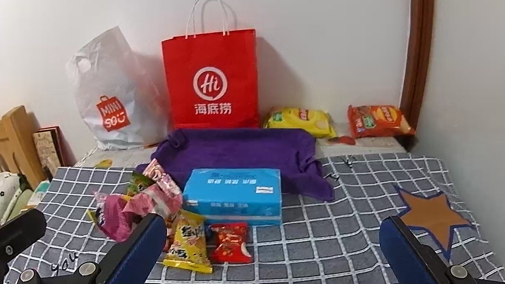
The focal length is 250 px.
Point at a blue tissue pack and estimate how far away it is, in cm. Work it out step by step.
Position in the image: (224, 195)
Edge pixels: (183, 196), (281, 196)
Size in pixels = 281 − 183 = 98 px
Real size ≈ 15.0 cm
Depth = focal length × real size / size in pixels = 250 × 15.0 / 98 = 38.3 cm
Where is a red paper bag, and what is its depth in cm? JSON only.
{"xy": [210, 70], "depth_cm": 56.3}
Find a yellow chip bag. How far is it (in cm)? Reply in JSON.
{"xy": [188, 252], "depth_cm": 29.1}
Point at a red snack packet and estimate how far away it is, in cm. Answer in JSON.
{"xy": [231, 235], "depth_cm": 34.0}
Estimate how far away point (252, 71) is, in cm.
56.3
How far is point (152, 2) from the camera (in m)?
0.550
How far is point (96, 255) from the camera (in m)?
0.293
